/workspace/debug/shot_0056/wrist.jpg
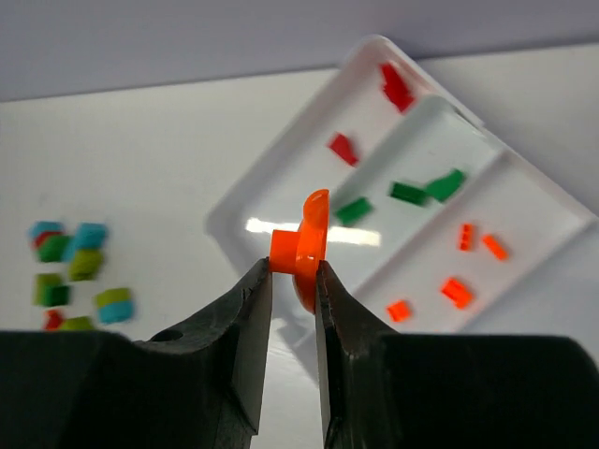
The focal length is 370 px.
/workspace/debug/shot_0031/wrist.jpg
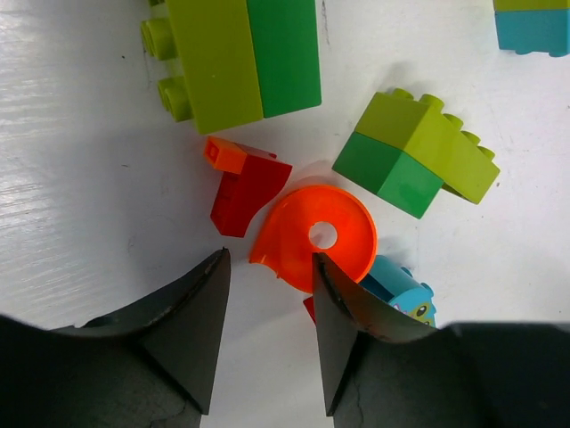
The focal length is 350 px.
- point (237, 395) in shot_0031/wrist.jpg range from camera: 198 millimetres
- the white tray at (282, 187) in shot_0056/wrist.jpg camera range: 426 millimetres
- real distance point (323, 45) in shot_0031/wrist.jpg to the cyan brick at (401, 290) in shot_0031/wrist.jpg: 118 millimetres
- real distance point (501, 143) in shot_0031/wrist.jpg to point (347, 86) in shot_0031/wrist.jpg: 119 millimetres
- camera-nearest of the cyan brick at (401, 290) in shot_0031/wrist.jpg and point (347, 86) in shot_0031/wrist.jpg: point (347, 86) in shot_0031/wrist.jpg
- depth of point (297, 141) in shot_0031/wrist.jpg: 143 millimetres
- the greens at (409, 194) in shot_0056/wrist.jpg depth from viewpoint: 350 millimetres
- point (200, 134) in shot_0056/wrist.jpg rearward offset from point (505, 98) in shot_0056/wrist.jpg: 163 millimetres
